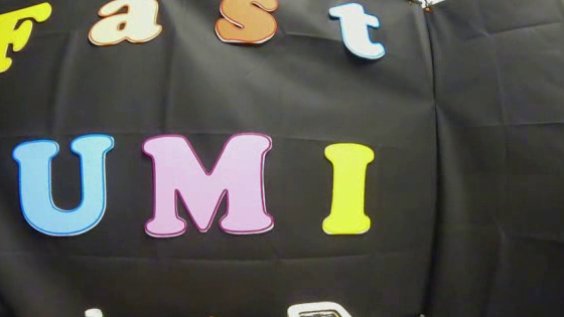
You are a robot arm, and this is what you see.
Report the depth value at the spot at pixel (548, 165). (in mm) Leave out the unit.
764

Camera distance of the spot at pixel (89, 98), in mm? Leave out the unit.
879

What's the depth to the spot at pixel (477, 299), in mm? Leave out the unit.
868

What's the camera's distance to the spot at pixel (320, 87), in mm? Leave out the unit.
1089

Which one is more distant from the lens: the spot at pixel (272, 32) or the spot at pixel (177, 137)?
spot at pixel (272, 32)

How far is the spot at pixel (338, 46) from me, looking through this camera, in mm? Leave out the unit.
1144

